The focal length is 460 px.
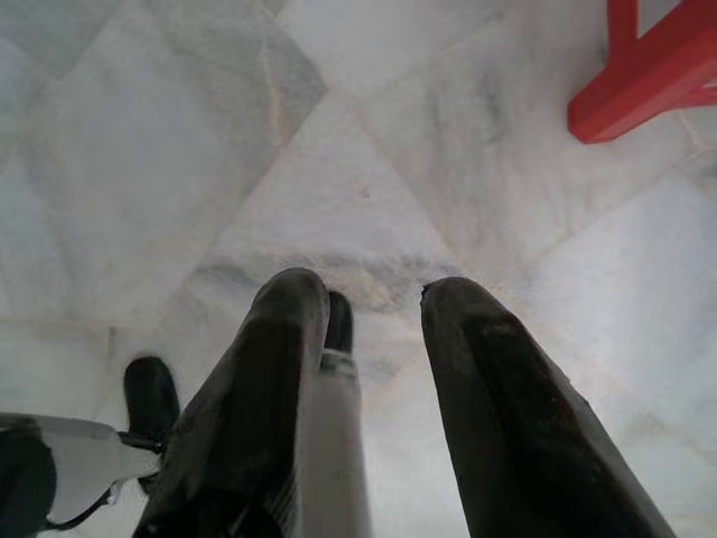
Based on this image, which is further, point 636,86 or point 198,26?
point 198,26

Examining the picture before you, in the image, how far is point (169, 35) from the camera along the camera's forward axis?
65.7 centimetres

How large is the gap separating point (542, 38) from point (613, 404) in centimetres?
53.0

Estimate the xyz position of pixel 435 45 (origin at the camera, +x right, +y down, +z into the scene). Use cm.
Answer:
(11.4, -31.5, 63.9)

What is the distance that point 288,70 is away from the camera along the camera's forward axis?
0.647m

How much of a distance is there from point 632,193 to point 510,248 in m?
0.187

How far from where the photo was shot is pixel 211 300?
661 millimetres

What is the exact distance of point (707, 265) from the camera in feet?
2.061

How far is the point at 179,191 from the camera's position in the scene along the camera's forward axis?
659mm

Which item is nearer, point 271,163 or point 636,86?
point 636,86

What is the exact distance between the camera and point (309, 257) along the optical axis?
651mm

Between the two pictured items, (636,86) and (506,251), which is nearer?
(636,86)

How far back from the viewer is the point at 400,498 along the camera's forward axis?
0.654 metres

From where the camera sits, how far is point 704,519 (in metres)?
0.644

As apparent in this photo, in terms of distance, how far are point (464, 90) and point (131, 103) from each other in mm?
485

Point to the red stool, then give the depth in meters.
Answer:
(654,73), 0.466 meters

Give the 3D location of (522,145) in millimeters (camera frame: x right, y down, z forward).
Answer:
(237, -172, 634)

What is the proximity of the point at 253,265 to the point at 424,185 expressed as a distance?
0.889ft
